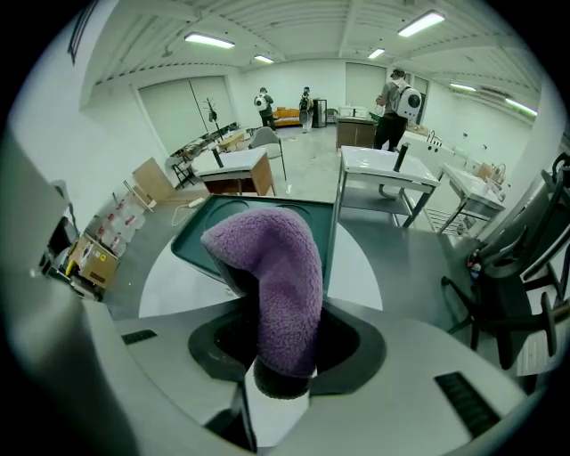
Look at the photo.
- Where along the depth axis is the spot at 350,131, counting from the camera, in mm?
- Roughly 2174 mm.
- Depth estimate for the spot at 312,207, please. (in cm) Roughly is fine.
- Roughly 19 cm.
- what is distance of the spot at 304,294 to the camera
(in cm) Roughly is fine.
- Roughly 7 cm.
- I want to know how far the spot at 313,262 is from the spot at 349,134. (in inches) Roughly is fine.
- Roughly 126 in.
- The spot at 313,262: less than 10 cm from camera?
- Yes.
